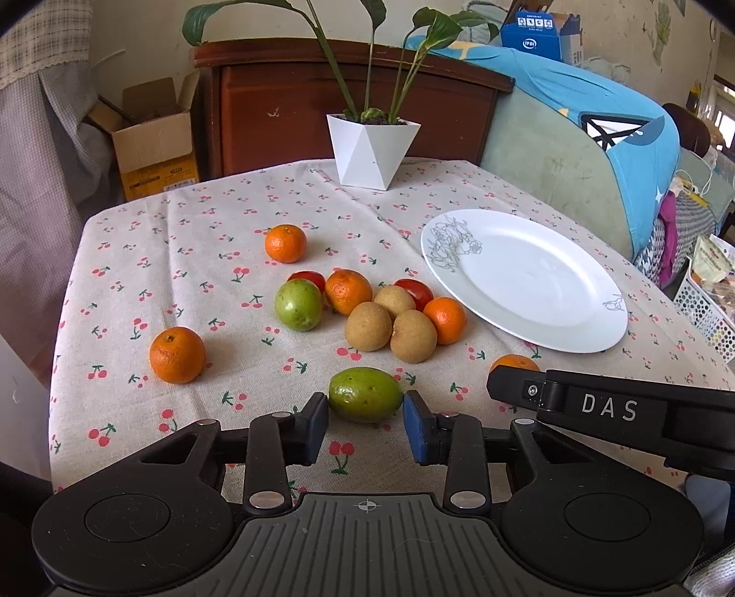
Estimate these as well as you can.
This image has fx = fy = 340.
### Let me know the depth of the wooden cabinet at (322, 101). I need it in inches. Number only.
14.5

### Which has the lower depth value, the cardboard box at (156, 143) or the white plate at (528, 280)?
white plate

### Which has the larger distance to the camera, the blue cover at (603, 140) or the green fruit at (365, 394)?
blue cover

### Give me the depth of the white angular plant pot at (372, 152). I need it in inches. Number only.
13.9

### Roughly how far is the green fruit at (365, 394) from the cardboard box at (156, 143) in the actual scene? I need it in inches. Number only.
19.1

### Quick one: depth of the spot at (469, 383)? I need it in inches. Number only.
7.8

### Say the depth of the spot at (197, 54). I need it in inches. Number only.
9.8

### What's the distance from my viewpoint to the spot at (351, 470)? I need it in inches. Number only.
5.9

